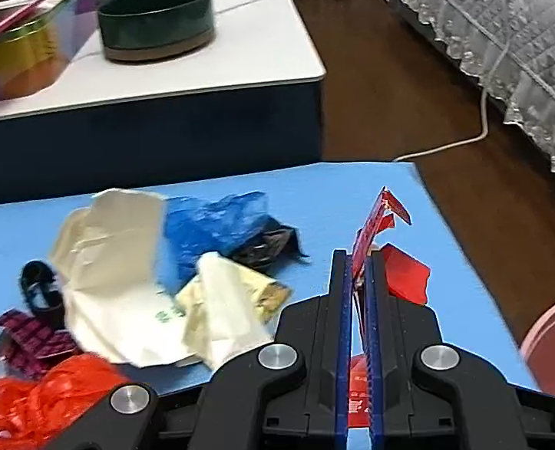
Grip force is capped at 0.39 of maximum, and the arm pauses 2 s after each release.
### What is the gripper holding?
A crumpled red wrapper

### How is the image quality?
The scene is evenly lit and clear enough to make out, though the picture is somewhat soft.

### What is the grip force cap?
The grip force is capped at 0.39 of maximum.

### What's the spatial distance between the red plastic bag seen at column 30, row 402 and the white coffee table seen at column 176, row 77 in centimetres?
The real-world distance between the red plastic bag seen at column 30, row 402 and the white coffee table seen at column 176, row 77 is approximately 33.1 centimeters.

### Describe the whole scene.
A black gripper works over a light blue surface with crumpled bags, wrappers and paper gathered on the left. Behind it is a white-topped piece of furniture with a dark side and a green round container on top. A brown floor, a pale cable and ruffled, silvery fabric are visible to the right.

